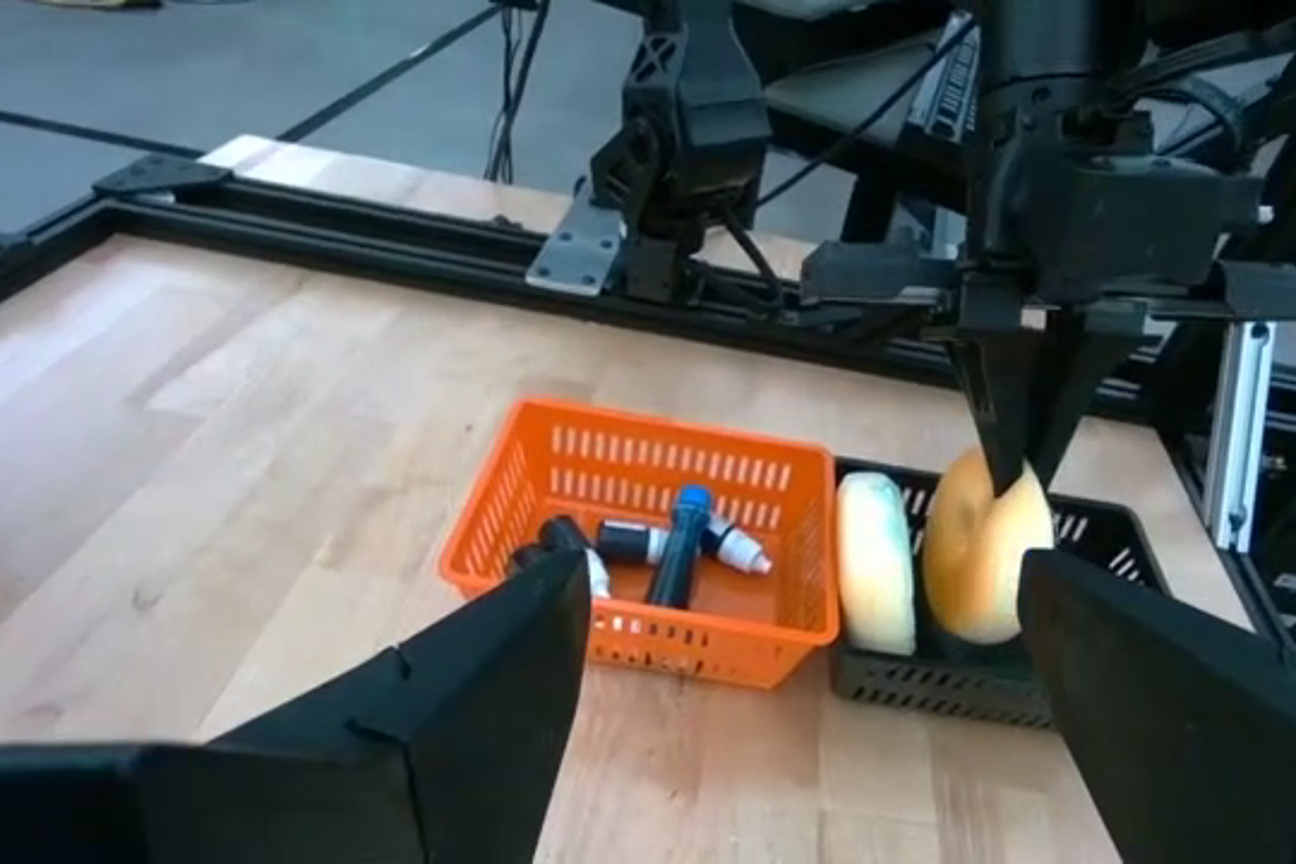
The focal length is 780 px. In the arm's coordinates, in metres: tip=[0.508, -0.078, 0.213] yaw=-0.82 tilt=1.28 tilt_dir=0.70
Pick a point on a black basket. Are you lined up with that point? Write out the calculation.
Black basket: pixel (990, 680)
Spot straight below the gripper: below the picture
Offset right in the picture ≈ 0.122 m
Offset up in the picture ≈ 0.115 m
Picture right, in the arm's axes = (cos(yaw), sin(yaw)) = (cos(-0.82), sin(-0.82)) = (0.682, -0.731)
Picture up, in the arm's axes = (-sin(yaw), cos(yaw)) = (0.731, 0.682)
Move = offset right × picture right + offset up × picture up = 0.122 × (0.682, -0.731) + 0.115 × (0.731, 0.682) = (0.167, -0.011) m
Target = tip + move = (0.508, -0.078) + (0.167, -0.011) = (0.675, -0.089) m
Length of the move = √(0.167² + (-0.011)²) = 0.167 m
Lined up (within 0.02 m)? 0.167 ≥ 0.02, so no
